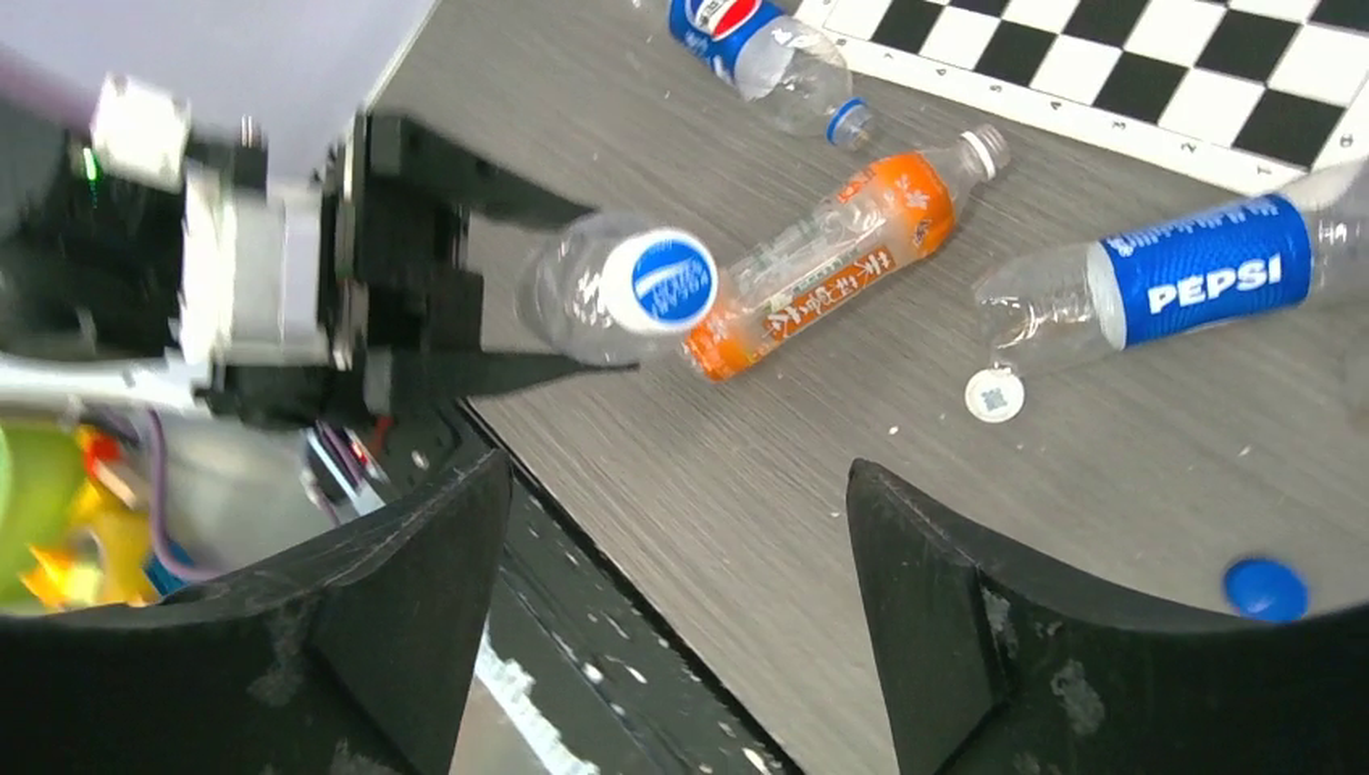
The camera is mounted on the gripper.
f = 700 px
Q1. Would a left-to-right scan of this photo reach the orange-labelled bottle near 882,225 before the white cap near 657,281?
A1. no

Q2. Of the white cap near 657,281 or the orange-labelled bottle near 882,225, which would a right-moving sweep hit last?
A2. the orange-labelled bottle

